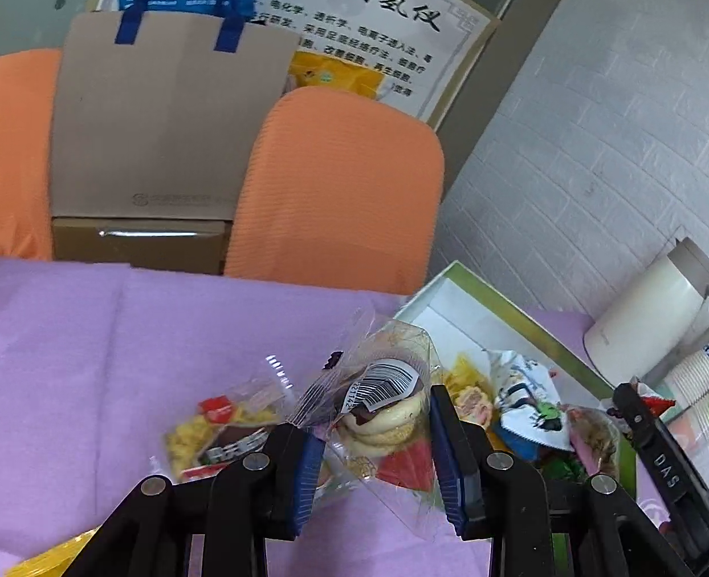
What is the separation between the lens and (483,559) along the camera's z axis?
19.3cm

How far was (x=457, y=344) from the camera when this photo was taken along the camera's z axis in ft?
1.219

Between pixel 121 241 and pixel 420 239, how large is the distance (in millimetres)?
567

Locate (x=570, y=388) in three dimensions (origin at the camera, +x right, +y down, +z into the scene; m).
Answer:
(0.242, 0.111, 0.329)

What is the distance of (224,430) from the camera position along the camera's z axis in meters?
0.186

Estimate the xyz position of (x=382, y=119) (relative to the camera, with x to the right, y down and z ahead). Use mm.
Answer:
(44, -285, 544)

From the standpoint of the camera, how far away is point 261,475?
0.224 feet

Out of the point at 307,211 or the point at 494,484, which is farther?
the point at 307,211

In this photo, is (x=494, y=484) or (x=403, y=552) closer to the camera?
(x=494, y=484)

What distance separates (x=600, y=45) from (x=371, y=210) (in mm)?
702

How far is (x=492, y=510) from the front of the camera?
0.197ft

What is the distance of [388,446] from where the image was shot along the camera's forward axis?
3.96 inches

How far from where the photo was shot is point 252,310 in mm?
303

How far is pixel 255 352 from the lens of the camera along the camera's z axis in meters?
0.273

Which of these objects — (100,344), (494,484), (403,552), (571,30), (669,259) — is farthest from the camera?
(571,30)

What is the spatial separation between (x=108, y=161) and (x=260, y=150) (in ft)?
0.952

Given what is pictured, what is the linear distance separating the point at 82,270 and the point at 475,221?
2.974 ft
